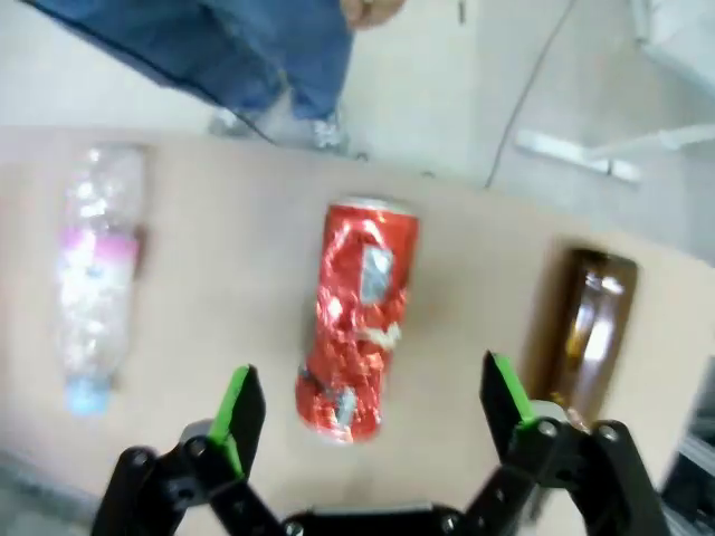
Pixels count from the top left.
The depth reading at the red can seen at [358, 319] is 199 mm.
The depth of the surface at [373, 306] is 198 mm.
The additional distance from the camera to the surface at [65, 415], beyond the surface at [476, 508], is 173 mm.
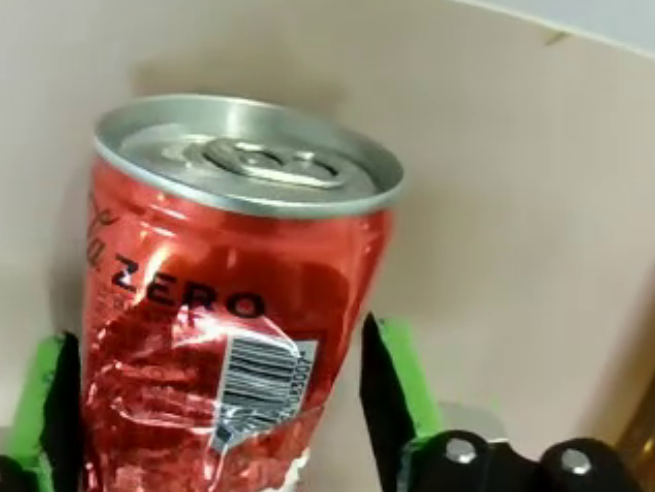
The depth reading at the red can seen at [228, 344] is 117 mm.
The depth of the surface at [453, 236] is 163 mm.
